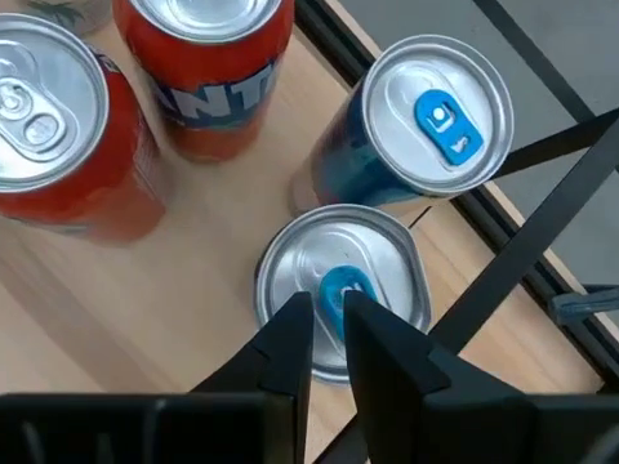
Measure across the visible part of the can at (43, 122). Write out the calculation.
Physical span: about 5.9 cm
Endpoints: (12, 216), (73, 35)
Apparent span = sqrt((73 - 12)^2 + (216 - 35)^2) = 191 px
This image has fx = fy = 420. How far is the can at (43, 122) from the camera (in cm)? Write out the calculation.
Distance from the camera = focal length * physical span / apparent span = 420 * 5.9 / 191 = 13.0 cm
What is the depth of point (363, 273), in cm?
12.5
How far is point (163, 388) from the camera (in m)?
0.28
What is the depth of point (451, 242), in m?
0.32
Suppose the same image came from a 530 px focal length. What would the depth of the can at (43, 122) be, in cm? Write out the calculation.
Distance from the camera = focal length * physical span / apparent span = 530 * 5.9 / 191 = 16.4 cm
